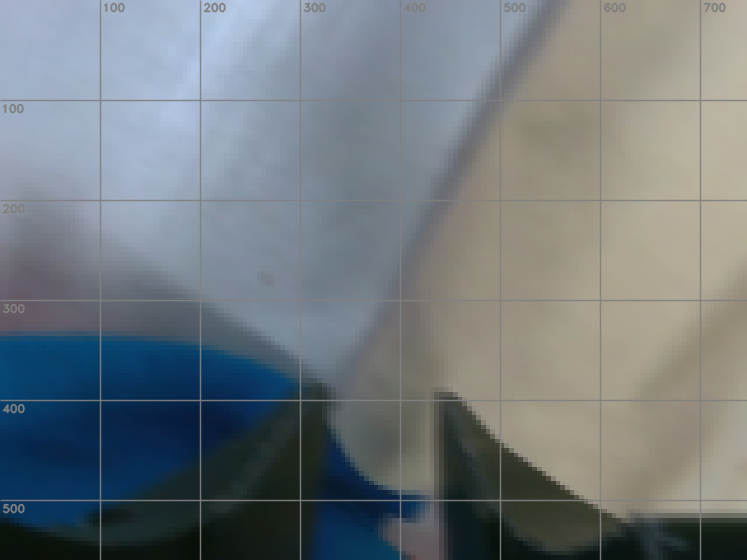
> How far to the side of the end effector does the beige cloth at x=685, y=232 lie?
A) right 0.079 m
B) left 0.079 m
A)
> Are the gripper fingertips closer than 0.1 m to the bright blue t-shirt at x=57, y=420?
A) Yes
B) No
A)
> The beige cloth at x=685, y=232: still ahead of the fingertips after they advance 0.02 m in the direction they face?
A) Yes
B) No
A)
